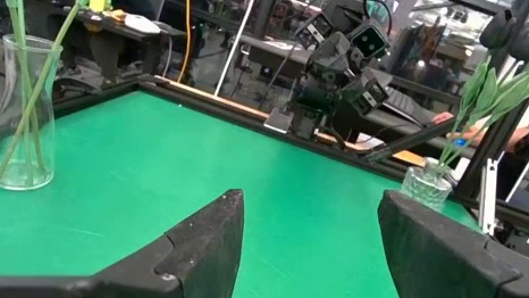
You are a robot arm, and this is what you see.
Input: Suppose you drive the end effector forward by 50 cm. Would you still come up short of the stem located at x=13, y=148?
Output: no
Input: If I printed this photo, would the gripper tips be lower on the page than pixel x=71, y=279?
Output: No.
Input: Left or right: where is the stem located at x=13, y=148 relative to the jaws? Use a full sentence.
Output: Compared with the jaws, the stem located at x=13, y=148 is off to the left.
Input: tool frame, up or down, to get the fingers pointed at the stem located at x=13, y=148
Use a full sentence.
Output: For pointing at the stem located at x=13, y=148, the required vertical shift in gripper coordinates is down.
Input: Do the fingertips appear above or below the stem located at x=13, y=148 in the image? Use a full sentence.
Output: In the image, the fingertips are below the stem located at x=13, y=148.
